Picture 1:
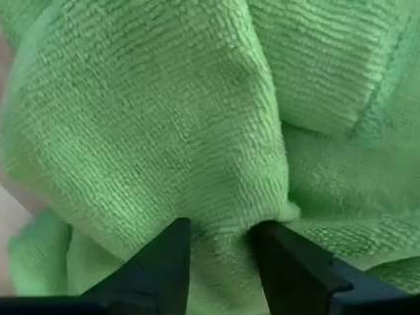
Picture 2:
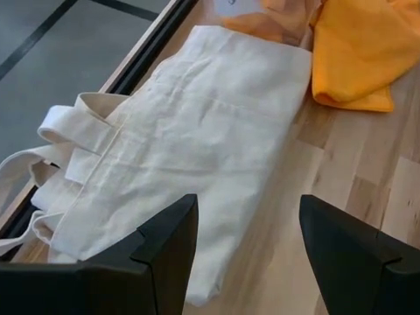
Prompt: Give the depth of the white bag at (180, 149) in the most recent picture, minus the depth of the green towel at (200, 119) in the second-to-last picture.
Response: 0.220 metres

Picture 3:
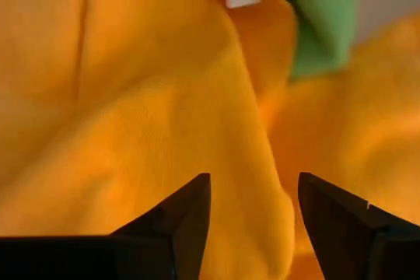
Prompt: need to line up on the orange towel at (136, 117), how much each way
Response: left by 0.069 metres and up by 0.016 metres

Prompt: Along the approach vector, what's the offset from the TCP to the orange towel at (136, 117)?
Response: 0.050 metres

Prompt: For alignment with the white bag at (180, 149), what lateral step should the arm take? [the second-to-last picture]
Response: left by 0.062 metres

